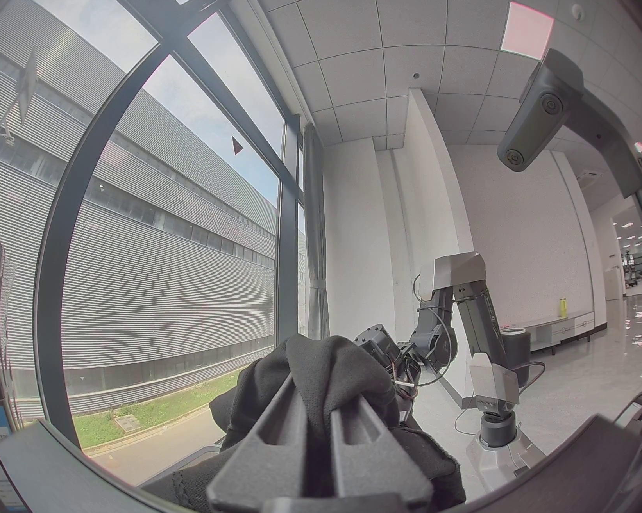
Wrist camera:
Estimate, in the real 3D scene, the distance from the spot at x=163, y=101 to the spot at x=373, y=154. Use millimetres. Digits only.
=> 2262
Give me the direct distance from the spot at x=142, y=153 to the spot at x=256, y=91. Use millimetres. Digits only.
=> 1336
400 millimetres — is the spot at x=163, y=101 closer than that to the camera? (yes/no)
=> no
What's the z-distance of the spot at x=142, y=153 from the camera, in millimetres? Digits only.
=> 558
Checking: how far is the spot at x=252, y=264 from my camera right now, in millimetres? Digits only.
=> 1315
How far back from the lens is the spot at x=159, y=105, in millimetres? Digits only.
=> 594
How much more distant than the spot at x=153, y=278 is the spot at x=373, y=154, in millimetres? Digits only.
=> 1722
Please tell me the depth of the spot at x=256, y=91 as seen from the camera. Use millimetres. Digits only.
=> 1406
